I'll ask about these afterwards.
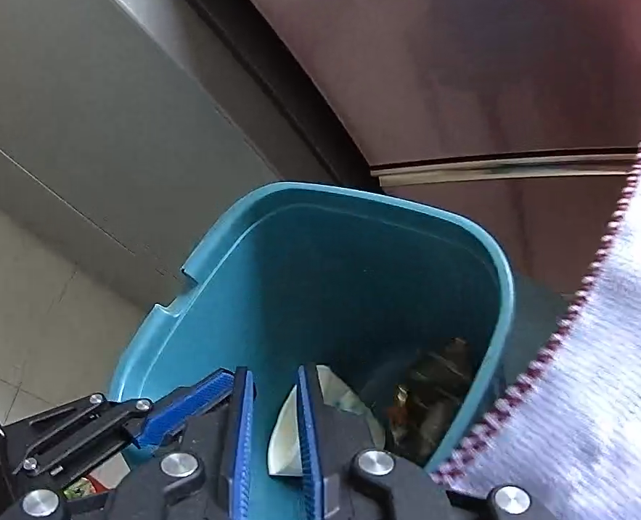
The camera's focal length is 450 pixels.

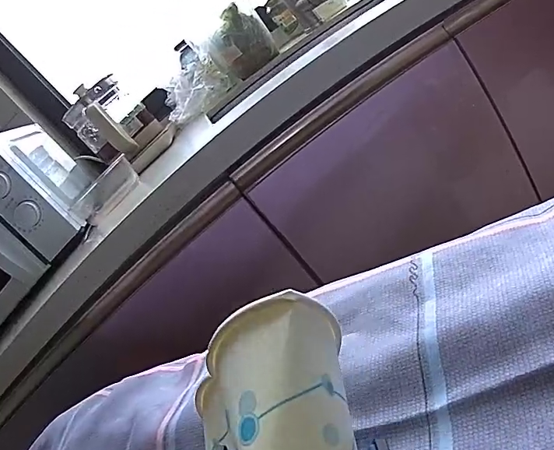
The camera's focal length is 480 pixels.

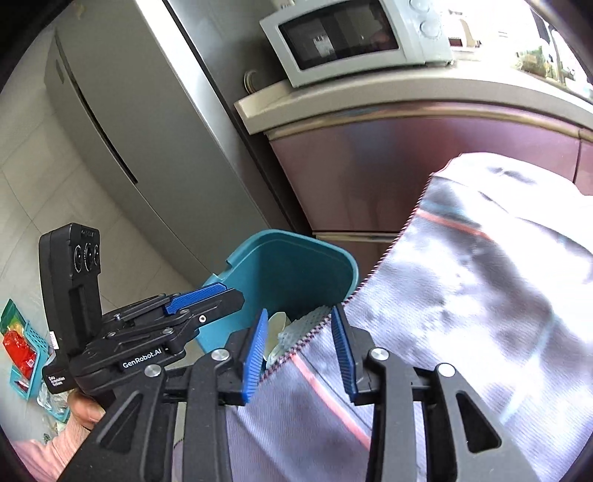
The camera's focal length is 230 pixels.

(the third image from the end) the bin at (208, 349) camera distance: 11.4 inches.
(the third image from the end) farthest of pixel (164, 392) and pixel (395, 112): Pixel (395, 112).
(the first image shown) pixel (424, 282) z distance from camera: 9.8 inches.
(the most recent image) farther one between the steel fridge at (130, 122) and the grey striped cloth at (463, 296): The steel fridge.
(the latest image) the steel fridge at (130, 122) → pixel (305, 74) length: 19.9 inches.
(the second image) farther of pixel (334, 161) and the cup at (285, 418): Pixel (334, 161).
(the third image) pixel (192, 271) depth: 46.0 inches.
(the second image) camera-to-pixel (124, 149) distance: 36.7 inches.
